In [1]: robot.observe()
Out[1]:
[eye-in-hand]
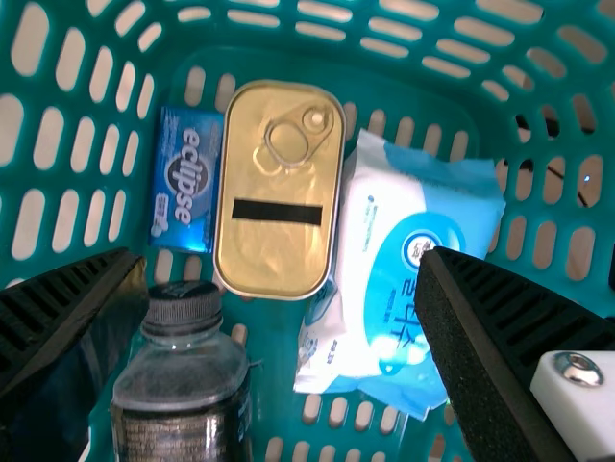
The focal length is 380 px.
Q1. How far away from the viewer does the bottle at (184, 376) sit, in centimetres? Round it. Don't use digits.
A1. Eighteen centimetres

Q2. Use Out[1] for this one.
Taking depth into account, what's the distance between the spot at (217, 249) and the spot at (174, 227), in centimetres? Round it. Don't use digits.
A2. Four centimetres

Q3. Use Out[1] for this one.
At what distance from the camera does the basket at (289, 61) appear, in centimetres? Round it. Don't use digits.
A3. Twenty-two centimetres

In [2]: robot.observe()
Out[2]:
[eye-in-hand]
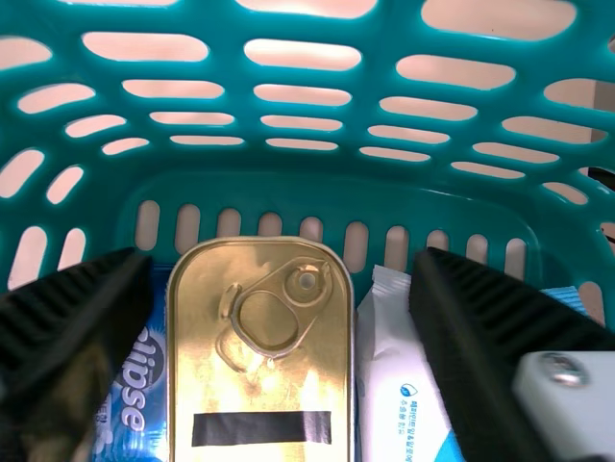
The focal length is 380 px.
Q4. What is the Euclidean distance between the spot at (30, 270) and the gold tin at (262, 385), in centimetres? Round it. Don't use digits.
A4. Nine centimetres

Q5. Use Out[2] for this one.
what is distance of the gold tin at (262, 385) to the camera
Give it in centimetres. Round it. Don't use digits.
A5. Twelve centimetres

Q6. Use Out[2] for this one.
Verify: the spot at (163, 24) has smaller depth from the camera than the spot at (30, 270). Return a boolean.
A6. True

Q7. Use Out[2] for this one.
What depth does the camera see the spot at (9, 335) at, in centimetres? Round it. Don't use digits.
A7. Eight centimetres

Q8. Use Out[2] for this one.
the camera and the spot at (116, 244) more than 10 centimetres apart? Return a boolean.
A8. True

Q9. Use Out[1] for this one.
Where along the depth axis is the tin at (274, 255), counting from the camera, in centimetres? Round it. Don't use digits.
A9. Eighteen centimetres

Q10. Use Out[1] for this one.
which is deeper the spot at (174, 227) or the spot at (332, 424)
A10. The spot at (332, 424)

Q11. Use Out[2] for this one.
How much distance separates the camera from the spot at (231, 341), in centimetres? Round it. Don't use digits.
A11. Twelve centimetres

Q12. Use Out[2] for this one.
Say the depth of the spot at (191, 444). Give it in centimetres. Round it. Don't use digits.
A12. Eleven centimetres

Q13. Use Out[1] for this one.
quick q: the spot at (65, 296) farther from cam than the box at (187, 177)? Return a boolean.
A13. False

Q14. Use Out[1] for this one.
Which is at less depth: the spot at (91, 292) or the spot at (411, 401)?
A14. The spot at (91, 292)

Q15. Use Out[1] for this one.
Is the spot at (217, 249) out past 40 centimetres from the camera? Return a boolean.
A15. False

